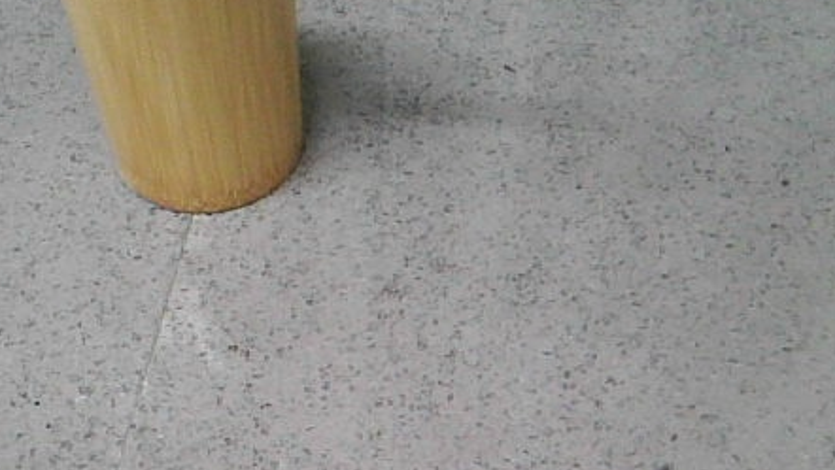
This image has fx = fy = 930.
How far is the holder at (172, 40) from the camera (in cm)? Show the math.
True span ≈ 7.5 cm
Edges: (82, 57), (296, 44)
Apparent span = √((296 - 82)² + (57 - 44)²) = 214 px
Distance from the camera = focal length × true span / apparent span = 930 × 7.5 / 214 = 32.6 cm
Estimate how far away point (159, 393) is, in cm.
33.1
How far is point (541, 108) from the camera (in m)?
0.408
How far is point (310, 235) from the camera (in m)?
0.369
